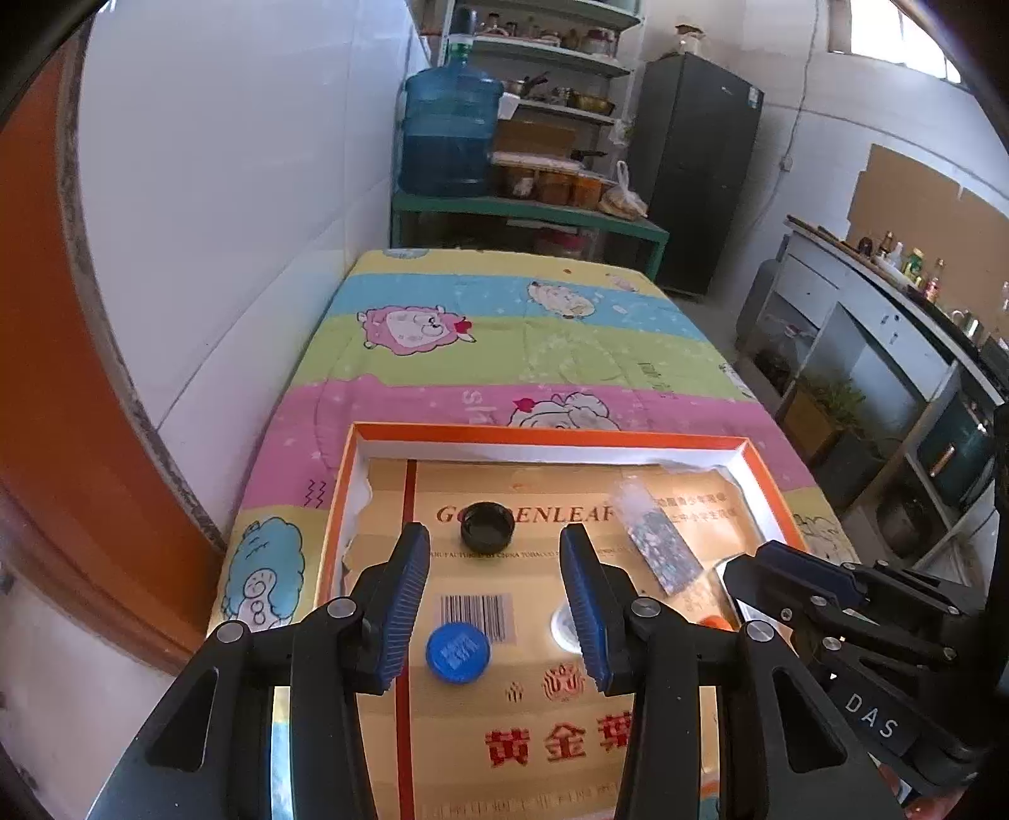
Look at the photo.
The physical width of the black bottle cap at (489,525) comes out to 30 millimetres.
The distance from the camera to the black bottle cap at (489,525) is 215 millimetres.
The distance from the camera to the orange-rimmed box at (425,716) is 142 millimetres.
